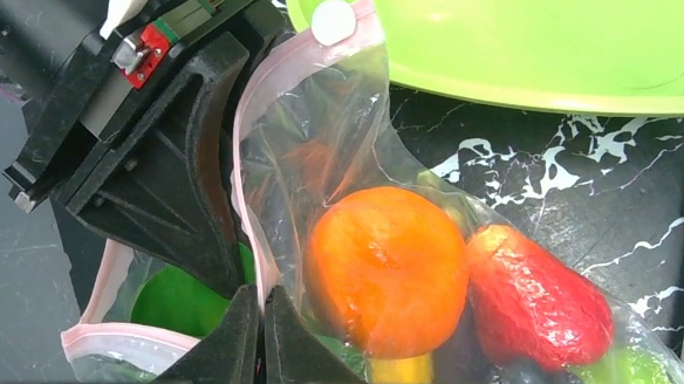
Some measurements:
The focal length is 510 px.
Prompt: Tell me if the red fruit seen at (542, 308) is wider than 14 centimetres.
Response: no

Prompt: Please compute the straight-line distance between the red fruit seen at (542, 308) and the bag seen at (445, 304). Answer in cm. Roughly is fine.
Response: 5 centimetres

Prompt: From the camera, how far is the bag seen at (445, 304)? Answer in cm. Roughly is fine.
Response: 22 centimetres

